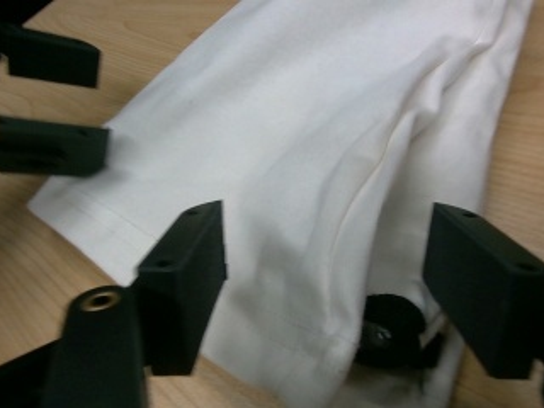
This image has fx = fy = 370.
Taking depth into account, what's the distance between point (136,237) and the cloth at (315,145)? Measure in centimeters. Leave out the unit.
7.0
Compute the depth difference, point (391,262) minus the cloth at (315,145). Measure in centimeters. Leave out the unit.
-3.0
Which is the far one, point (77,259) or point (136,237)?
point (77,259)
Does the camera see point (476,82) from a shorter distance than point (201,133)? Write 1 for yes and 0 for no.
1
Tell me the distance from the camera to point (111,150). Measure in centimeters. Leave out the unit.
17.0
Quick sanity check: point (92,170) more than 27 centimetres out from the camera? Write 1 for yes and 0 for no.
0
